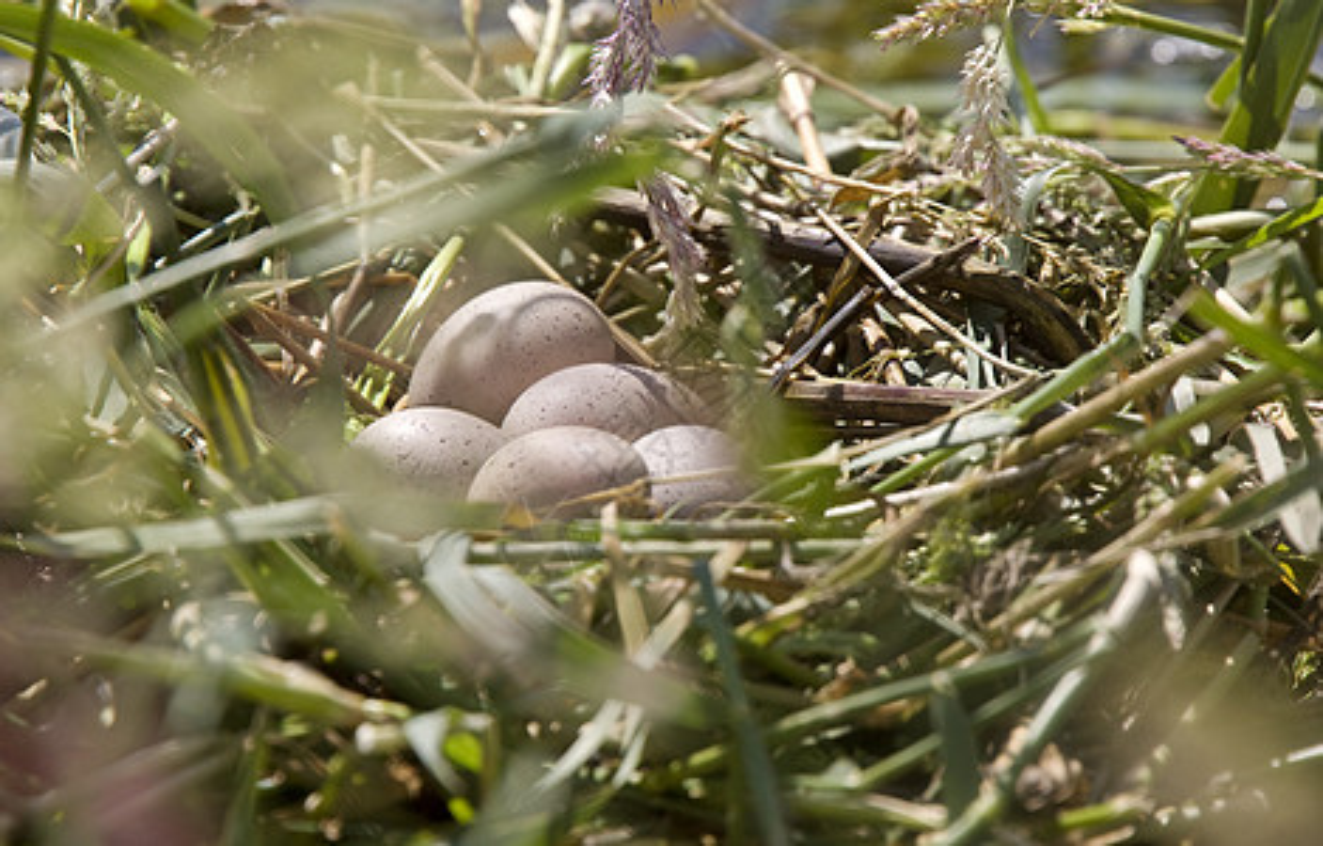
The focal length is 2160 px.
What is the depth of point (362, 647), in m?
0.408
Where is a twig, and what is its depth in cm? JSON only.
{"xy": [889, 258], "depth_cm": 53.6}
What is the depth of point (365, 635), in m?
0.408
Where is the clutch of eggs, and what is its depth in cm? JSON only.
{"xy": [548, 413], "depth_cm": 49.7}
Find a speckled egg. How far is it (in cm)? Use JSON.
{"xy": [509, 348], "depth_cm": 51.8}
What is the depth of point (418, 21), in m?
0.661
